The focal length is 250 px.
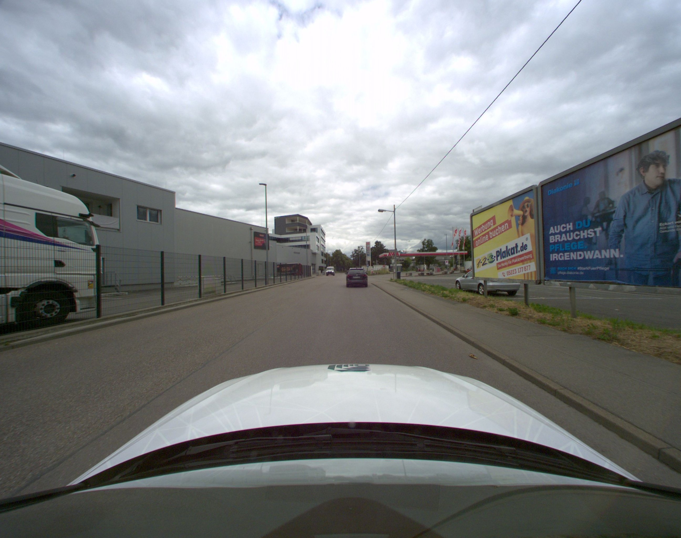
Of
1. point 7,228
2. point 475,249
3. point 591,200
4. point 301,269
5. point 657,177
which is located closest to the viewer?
point 657,177

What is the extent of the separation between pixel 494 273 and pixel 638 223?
4.75 meters

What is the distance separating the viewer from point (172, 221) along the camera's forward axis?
25433 mm

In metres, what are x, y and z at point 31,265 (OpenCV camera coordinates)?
(-7.76, -0.06, 6.30)

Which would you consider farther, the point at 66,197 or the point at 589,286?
the point at 66,197

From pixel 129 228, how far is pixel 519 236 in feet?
91.9

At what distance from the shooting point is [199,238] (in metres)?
34.9

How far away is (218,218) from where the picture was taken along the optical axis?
125ft

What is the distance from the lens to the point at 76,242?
745 centimetres

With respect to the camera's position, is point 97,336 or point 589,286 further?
point 97,336

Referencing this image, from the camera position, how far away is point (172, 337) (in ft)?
19.3

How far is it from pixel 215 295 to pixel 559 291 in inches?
756

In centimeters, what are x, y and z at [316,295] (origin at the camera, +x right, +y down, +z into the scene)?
(-172, 164, 1512)

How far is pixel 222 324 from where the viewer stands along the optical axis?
23.8ft

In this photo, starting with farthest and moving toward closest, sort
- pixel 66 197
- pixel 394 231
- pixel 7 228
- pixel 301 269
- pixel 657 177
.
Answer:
pixel 301 269 → pixel 394 231 → pixel 66 197 → pixel 7 228 → pixel 657 177

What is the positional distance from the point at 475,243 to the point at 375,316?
5.63 m

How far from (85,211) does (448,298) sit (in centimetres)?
1349

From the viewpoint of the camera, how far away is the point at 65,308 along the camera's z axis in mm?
6918

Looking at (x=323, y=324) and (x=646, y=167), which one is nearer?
(x=646, y=167)

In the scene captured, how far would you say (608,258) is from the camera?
5202 mm

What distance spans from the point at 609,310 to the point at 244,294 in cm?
1694

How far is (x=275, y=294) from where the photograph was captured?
15957mm

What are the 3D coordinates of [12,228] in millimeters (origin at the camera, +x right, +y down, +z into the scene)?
(-7871, -905, 6032)
